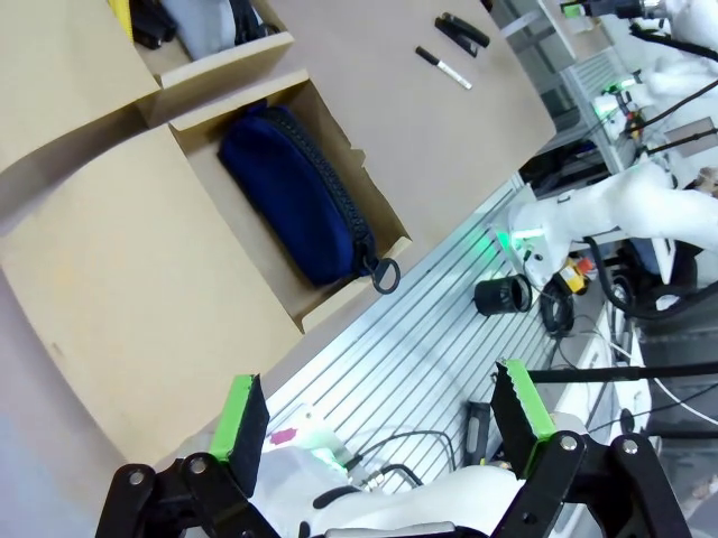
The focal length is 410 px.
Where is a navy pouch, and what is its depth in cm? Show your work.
Location: (270, 156)
Endpoints: (241, 116), (358, 275)
Apparent span = √((358 − 241)² + (275 − 116)²) = 197 px
True span ≈ 22.0 cm
Depth = focal length × true span / apparent span = 410 × 22.0 / 197 = 45.8 cm
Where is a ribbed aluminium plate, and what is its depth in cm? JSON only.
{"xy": [402, 370], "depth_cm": 73.0}
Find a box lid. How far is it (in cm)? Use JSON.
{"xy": [146, 302], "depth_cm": 30.9}
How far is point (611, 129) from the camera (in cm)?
163.4
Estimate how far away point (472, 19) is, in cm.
81.6
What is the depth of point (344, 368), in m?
0.67
